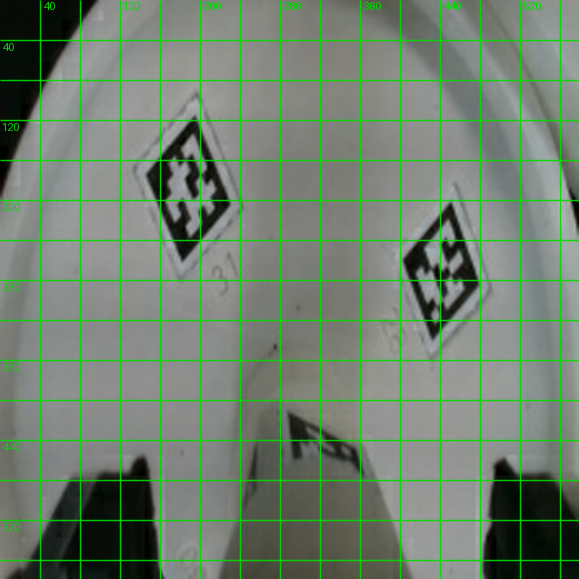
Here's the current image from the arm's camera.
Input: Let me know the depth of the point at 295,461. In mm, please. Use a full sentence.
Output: The image puts the point at 295,461 at a depth of 88 mm.
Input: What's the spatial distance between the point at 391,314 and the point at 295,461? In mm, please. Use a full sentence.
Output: As the crow flies, the point at 391,314 to the point at 295,461 is 68 mm.
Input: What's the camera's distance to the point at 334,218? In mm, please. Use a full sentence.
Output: The point at 334,218 has a depth from the camera of 141 mm.
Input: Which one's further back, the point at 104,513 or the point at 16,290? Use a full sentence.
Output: When the point at 104,513 and the point at 16,290 are compared by camera distance, the farther is the point at 16,290.
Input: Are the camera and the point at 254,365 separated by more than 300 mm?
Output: no
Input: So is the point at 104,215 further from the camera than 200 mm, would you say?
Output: no
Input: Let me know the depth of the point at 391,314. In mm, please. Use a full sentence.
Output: The point at 391,314 appears at a camera distance of 145 mm.
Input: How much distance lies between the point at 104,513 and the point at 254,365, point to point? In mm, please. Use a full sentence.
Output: A straight line from the point at 104,513 to the point at 254,365 would be 75 mm long.
